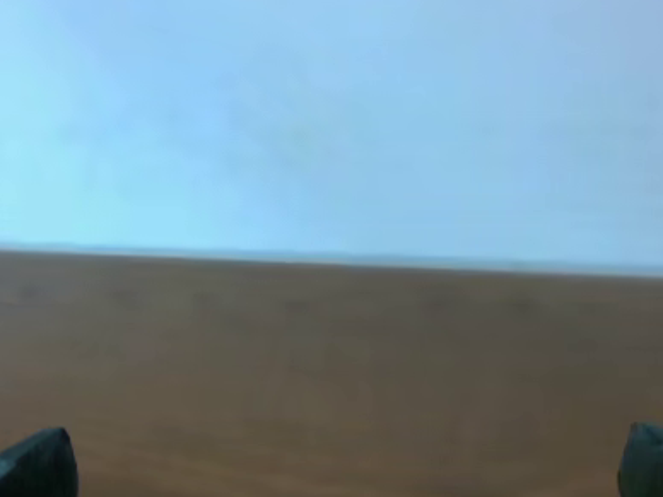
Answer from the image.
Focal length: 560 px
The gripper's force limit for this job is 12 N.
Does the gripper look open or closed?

Open, with its fingers far apart

Give the 3D distance separating the pale wall at [349, 103] and the spot at [533, 161]. Use mm. Digits only.

201

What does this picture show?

It shows a plain brown surface below a pale bluish area, with dark gripper fingertips at the two lower corners.

Depth to the pale wall at [349, 103], please. Use mm. Digits only.

582

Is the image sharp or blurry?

Blurry

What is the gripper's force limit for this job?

The gripper's force limit is 12 N.

